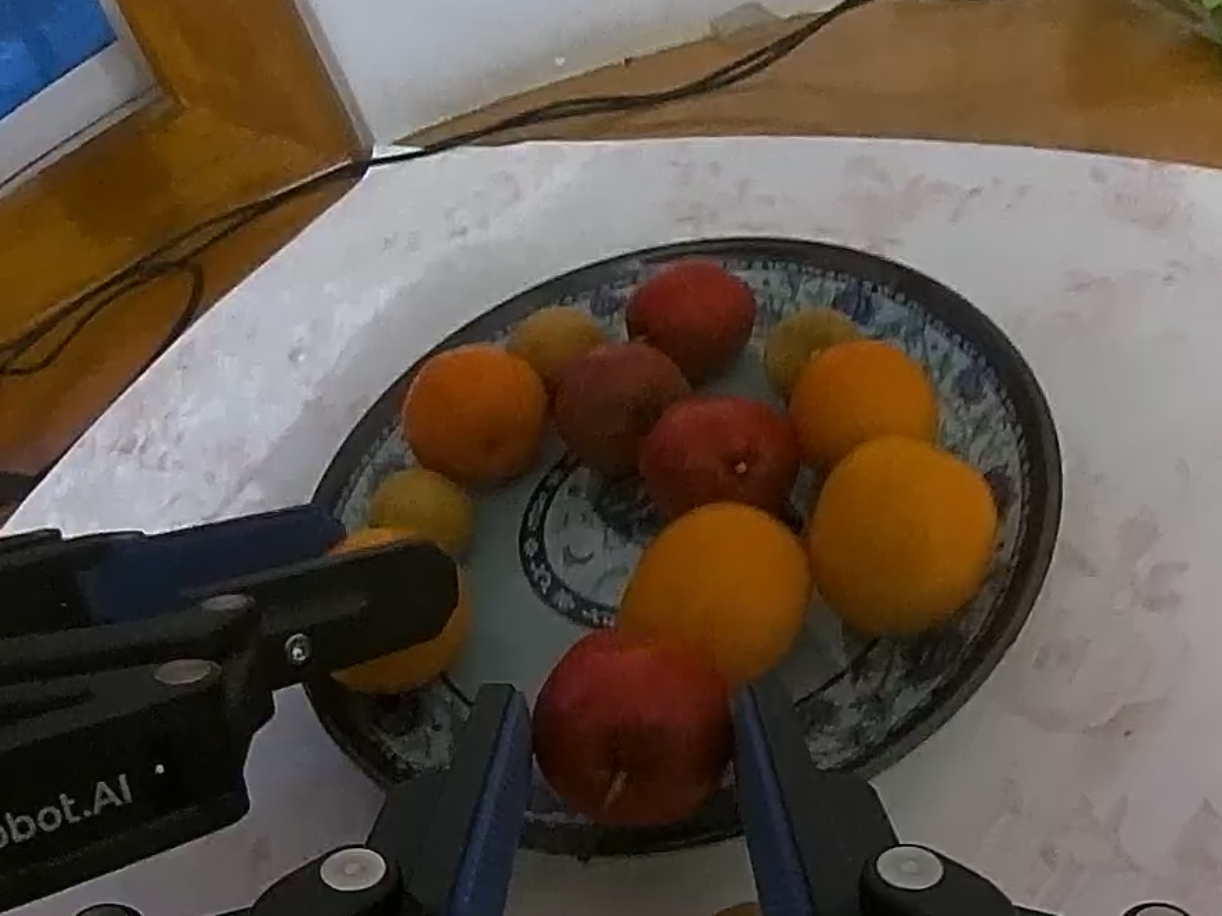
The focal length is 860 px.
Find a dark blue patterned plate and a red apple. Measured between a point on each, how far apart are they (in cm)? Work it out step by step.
Dark blue patterned plate: at (562, 537), depth ≈ 19.9 cm
Red apple: at (631, 718), depth ≈ 11.3 cm
Difference across the image ≈ 2.6 cm
Depth difference = 19.9 − 11.3 = 8.6 cm
Total distance = √(difference across the image² + depth difference²) = √(2.6² + 8.6²) = 9.0 cm
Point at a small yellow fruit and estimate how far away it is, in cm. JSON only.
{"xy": [415, 500], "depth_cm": 18.9}
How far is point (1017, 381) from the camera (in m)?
0.172
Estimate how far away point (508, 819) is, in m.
0.096
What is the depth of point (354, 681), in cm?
16.2
